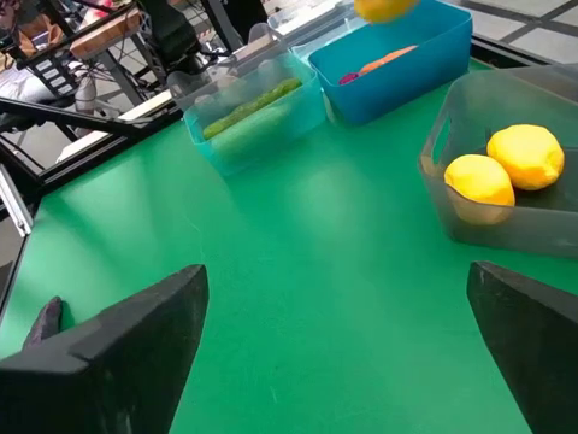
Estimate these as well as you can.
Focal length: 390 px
Along the line the hand is pointing, how far ahead of the fingertips does the lemon basket at pixel (567, 222) lie? A rough figure will do.

151 mm

The gripper needs to line up with the lemon basket at pixel (567, 222); what side-to-side move does that take? A rough figure will do.

right 173 mm

